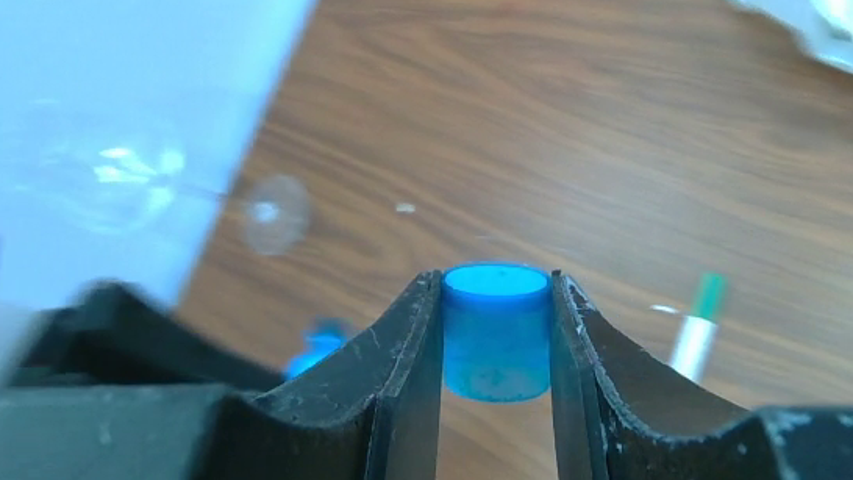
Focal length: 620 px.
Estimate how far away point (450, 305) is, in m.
0.138
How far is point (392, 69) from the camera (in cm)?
56.8
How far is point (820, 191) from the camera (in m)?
0.384
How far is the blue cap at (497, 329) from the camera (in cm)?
14.4
